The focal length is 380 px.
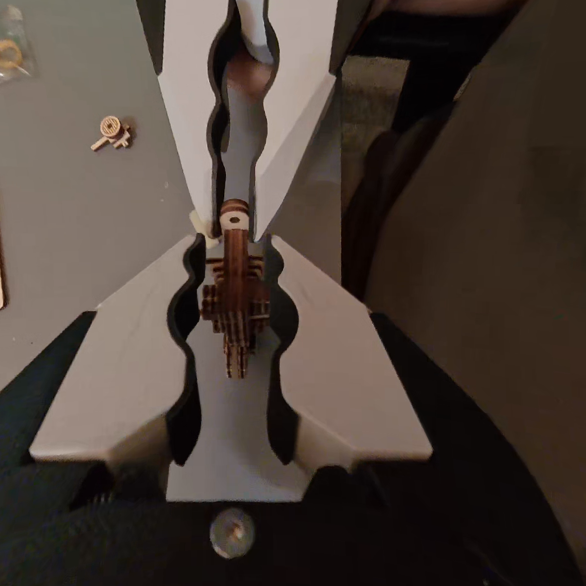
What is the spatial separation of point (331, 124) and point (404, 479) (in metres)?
0.261

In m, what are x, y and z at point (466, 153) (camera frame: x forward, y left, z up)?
(0.235, -0.099, 0.083)

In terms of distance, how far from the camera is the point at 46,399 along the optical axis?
6.7 cm

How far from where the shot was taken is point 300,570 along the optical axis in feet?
0.161

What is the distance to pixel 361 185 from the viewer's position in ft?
1.018

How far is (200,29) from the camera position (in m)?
0.133

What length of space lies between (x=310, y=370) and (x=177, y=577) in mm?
43

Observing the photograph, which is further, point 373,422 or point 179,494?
point 179,494

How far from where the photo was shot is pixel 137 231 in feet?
0.731

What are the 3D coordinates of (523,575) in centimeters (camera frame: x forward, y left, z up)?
(5.7, -2.9, -3.7)

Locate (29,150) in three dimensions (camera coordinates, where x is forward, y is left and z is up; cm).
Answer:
(22.0, 17.2, 9.3)

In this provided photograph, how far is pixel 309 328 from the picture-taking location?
0.301ft

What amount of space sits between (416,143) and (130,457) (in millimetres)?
296

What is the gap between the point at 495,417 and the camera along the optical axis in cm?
21.0

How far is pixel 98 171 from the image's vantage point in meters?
0.227

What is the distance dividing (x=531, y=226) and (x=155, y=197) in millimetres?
209

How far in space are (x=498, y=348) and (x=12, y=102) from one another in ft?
1.085

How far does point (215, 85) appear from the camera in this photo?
0.134m

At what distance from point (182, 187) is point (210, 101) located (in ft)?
0.368
